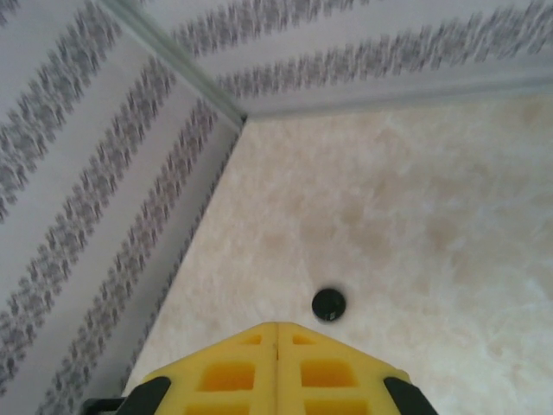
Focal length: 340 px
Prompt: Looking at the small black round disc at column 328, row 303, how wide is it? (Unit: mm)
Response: approx. 46 millimetres

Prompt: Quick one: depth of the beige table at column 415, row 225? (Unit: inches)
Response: approx. 18.0 inches

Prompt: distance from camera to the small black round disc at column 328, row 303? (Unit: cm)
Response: approx. 46.1 centimetres

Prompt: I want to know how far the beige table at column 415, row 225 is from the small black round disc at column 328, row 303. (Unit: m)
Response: approx. 0.157 metres

